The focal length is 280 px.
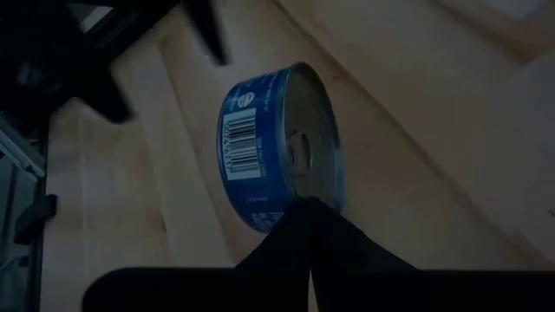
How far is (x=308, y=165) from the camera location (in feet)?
0.464

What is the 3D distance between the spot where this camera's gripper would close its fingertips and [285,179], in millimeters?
13

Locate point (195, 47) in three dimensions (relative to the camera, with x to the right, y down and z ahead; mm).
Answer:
(-92, -121, 310)

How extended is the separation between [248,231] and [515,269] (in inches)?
5.71

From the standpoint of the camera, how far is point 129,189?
263 millimetres

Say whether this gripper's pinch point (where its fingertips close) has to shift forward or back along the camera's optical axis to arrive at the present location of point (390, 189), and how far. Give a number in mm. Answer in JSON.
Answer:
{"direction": "forward", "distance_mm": 55}

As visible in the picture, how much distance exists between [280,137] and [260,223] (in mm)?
41

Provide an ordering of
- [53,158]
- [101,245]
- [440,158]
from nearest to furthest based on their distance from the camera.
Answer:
[440,158] < [101,245] < [53,158]

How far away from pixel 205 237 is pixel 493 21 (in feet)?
0.789

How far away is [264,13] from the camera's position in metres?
0.281

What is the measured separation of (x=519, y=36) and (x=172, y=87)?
0.289 metres

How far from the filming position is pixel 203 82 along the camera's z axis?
279mm

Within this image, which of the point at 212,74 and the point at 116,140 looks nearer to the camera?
the point at 212,74

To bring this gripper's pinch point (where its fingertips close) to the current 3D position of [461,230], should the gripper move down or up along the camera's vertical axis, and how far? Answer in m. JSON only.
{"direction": "down", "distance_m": 0.019}

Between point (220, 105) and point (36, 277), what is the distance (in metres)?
0.245

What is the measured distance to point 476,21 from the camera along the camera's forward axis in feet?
0.596

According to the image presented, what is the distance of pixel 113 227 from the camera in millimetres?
252

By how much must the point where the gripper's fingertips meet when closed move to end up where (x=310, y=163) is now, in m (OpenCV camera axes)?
(0.006, -0.015, 0.034)

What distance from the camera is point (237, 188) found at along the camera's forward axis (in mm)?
122

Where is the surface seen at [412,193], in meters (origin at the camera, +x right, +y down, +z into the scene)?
(0.075, 0.021, 0.158)

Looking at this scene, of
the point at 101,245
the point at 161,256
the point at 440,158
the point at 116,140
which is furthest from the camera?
the point at 116,140

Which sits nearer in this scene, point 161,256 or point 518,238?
point 518,238

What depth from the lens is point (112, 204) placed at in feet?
0.873

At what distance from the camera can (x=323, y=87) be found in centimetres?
15.9

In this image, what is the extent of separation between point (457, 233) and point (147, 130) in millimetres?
276

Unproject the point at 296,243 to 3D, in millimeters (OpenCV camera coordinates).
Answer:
(4, 21, 66)

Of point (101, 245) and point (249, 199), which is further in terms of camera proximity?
point (101, 245)
